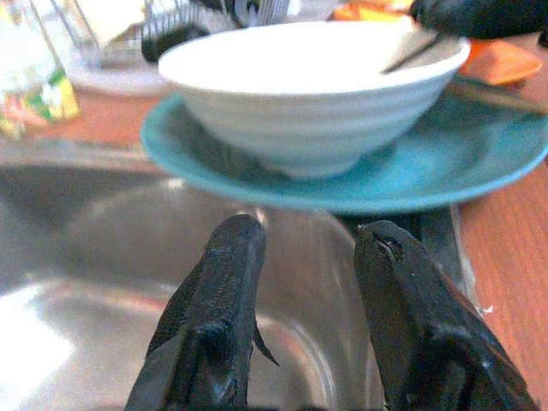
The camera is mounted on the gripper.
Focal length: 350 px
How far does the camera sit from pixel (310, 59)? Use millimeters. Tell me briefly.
From the viewpoint of this photo, pixel (310, 59) is 248mm away.

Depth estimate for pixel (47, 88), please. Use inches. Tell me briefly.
Along the camera's viewing axis, pixel (47, 88) is 13.1in out.

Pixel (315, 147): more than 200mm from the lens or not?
No.

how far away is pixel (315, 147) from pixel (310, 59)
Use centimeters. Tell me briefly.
The vector from pixel (310, 59) to pixel (315, 147) has a length of 13.0cm.

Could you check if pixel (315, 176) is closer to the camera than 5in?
No.

